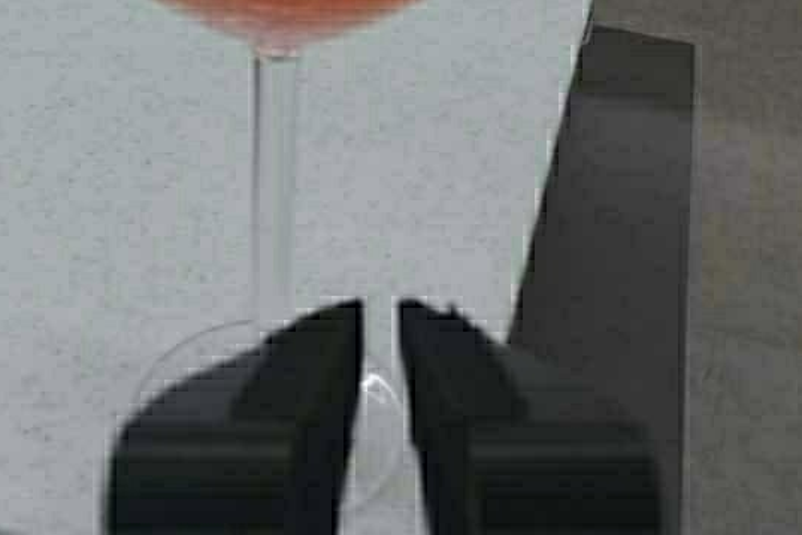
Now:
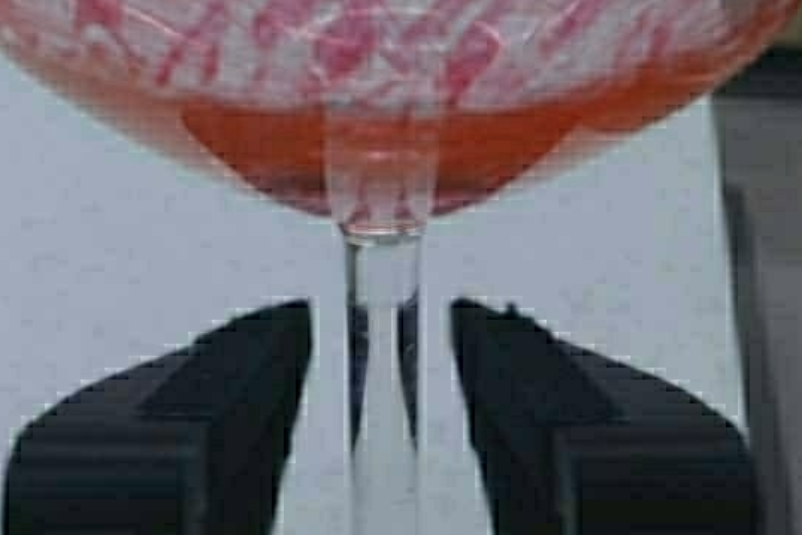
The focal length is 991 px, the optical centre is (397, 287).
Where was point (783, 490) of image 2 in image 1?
[680, 317]
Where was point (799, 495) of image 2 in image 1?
[693, 322]
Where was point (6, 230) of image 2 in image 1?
out of view
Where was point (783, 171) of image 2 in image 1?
[731, 29]
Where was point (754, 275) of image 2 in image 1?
[687, 126]
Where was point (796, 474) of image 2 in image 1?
[694, 304]
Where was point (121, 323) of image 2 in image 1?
[137, 57]
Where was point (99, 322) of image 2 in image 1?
[120, 54]
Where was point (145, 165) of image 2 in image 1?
out of view
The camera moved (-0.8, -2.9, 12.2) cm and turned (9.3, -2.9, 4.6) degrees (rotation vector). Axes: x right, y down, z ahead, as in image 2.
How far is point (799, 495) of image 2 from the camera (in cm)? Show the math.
Same point in image 1: (693, 322)
Lens distortion: small
Corrected for the turn = (693, 322) rotated by (-9.3, 2.9, -4.6) degrees = (763, 460)
Disparity in x = 763 - 799 = -36 px
Pixels from centre = 763 - 397 = 366 px
Depth = (focal length × move right - pixels from centre × move ahead) / disparity = (991 × (-0.8) - 366 × 12.2) / (-36) = (-792.8 - 4465.2) / (-36) = -5258 / (-36) = 146.1 cm
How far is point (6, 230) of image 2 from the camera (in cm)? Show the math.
Same point in image 1: out of view, so can't triangulate
Depth ≈ 34.2 cm
